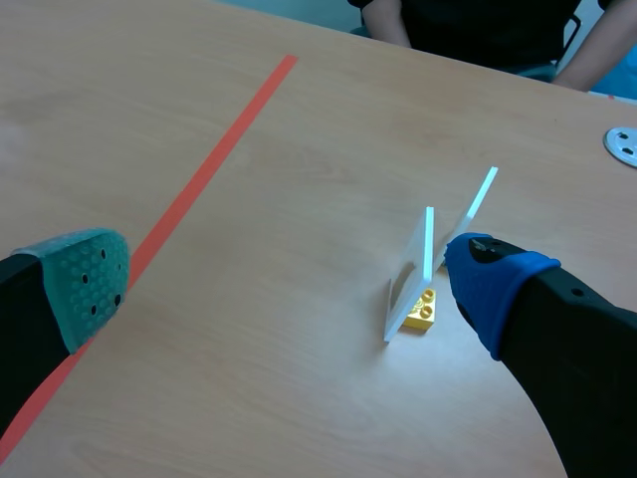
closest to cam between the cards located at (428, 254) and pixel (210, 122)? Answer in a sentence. When the cards located at (428, 254) and pixel (210, 122) are compared by distance to the camera, the closer is the cards located at (428, 254).
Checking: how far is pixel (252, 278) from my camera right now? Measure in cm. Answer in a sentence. The camera sees pixel (252, 278) at a depth of 37.2 cm.
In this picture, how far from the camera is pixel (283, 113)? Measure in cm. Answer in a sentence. The scene depth at pixel (283, 113) is 50.4 cm.
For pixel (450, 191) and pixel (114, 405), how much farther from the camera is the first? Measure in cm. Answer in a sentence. How much farther pixel (450, 191) is than pixel (114, 405) from the camera: 14.8 cm.
